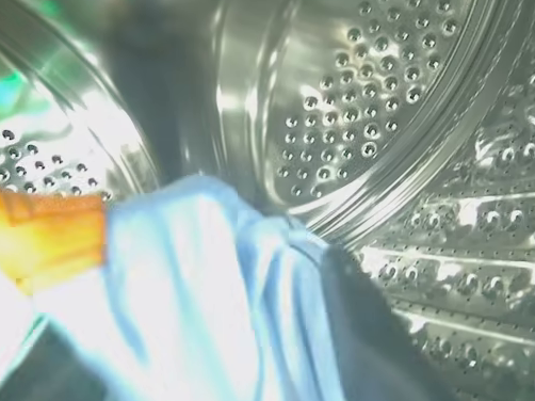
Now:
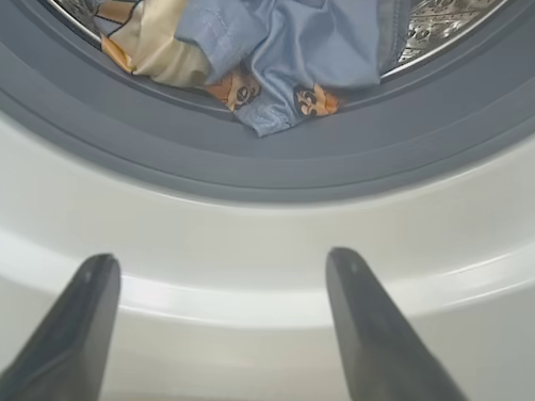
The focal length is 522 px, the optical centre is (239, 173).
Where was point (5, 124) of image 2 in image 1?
out of view
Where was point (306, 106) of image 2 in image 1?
out of view
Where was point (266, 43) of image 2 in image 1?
out of view
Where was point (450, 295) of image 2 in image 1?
out of view
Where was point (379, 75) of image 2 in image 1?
out of view
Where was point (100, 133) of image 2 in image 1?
out of view
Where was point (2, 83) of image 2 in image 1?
out of view
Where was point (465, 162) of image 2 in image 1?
out of view
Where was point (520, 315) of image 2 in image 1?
out of view
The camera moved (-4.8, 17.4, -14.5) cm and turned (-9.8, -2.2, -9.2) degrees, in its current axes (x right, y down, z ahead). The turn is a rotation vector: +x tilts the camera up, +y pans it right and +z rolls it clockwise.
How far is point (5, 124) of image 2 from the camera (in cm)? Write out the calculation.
Match in image 1: out of view, so can't triangulate
Estimated depth ≈ 22.0 cm
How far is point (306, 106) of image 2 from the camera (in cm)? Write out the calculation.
Match in image 1: out of view, so can't triangulate
Estimated depth ≈ 26.2 cm
